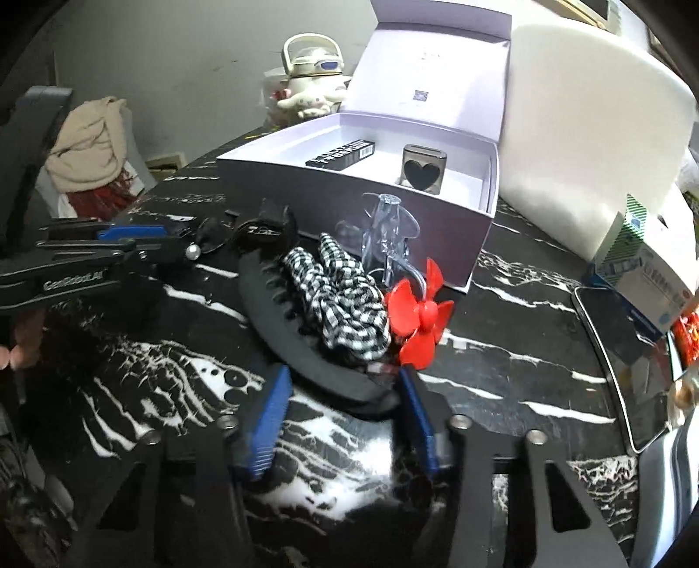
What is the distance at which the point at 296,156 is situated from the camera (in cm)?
28.5

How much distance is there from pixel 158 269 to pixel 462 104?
38.6 centimetres

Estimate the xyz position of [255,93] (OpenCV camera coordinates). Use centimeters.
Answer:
(-24.2, -55.4, 54.5)

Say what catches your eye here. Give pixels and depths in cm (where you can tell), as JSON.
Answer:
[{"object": "clear plastic clip", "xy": [387, 232]}, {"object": "red propeller-shaped clip", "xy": [420, 319], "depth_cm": 11.9}, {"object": "checked scrunchie", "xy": [337, 302], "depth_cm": 12.0}, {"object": "black heart", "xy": [424, 171], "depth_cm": 23.2}]

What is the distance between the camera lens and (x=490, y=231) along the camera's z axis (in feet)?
0.714

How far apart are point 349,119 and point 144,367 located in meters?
0.373

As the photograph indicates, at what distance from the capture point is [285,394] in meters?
0.106

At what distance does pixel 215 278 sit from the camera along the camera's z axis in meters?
0.175

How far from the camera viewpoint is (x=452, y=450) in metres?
0.066

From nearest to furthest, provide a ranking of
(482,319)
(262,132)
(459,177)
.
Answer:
(482,319) → (459,177) → (262,132)

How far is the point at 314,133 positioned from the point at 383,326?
29.1cm

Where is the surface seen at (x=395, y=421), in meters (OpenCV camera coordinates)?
(0.023, 0.056, 0.113)

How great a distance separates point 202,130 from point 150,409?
894mm

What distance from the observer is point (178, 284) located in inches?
6.78

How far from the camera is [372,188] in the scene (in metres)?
0.150

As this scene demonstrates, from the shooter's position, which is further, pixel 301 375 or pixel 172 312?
pixel 172 312

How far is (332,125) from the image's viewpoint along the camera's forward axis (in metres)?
0.318

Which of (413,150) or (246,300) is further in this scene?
(413,150)
